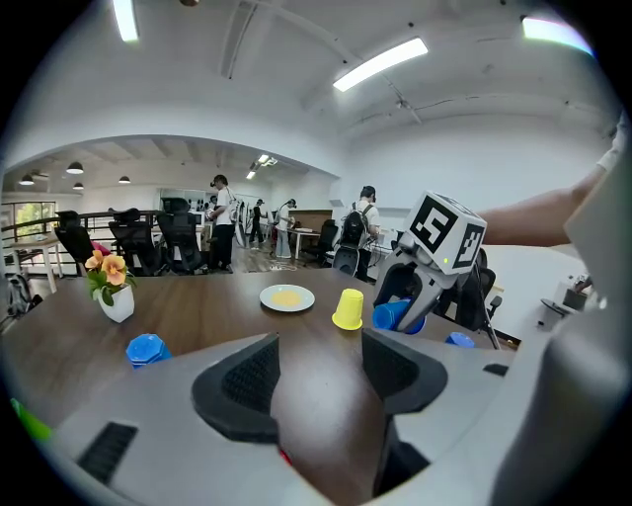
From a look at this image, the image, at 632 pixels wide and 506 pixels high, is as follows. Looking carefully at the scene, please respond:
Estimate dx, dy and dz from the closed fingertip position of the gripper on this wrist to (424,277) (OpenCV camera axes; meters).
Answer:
(0.137, -0.024, 0.068)

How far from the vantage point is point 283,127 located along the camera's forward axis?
6.850 feet

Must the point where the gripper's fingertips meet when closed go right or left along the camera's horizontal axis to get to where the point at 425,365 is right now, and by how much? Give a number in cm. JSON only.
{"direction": "right", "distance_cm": 3.4}

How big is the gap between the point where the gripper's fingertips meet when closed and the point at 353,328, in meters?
0.246

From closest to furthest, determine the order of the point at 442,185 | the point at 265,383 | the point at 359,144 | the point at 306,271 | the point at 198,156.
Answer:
1. the point at 265,383
2. the point at 306,271
3. the point at 442,185
4. the point at 359,144
5. the point at 198,156

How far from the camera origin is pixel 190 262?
1.339 meters

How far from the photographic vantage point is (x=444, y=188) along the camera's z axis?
1598 millimetres

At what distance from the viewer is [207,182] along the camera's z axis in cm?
374.9

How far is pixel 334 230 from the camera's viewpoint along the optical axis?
3284 millimetres

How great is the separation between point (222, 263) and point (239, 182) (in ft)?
11.121

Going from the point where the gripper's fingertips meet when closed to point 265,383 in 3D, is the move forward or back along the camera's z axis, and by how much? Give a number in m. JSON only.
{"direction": "back", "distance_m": 0.042}

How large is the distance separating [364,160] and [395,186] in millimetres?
919

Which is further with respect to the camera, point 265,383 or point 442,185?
point 442,185

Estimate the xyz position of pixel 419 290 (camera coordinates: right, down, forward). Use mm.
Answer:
(140, 47, 181)

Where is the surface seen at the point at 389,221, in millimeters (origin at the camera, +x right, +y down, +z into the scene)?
(1228, -589, 2382)

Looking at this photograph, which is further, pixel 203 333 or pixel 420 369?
pixel 203 333

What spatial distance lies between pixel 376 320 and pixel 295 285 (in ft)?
1.123

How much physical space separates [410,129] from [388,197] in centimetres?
126.8

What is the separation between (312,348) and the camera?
0.825ft

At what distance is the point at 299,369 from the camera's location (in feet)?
0.664

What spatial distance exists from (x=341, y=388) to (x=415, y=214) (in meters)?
0.263

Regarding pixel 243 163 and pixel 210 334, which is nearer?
pixel 210 334

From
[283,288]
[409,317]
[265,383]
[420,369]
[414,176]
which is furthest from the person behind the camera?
[414,176]

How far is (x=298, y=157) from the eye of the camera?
94.64 inches

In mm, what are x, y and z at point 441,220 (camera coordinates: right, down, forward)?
(132, -38, 130)

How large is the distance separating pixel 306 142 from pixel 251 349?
125.58 inches

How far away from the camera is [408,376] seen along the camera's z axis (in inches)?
1.89
